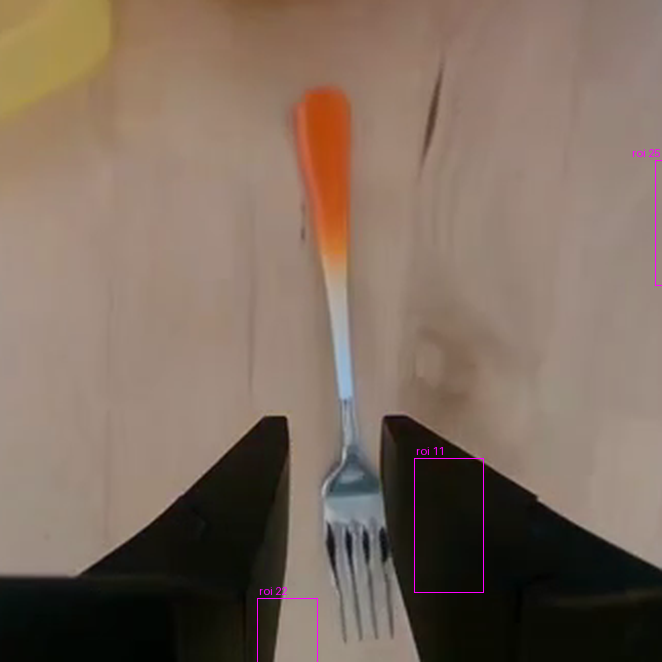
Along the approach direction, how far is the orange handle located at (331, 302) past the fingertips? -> 10.9 centimetres.
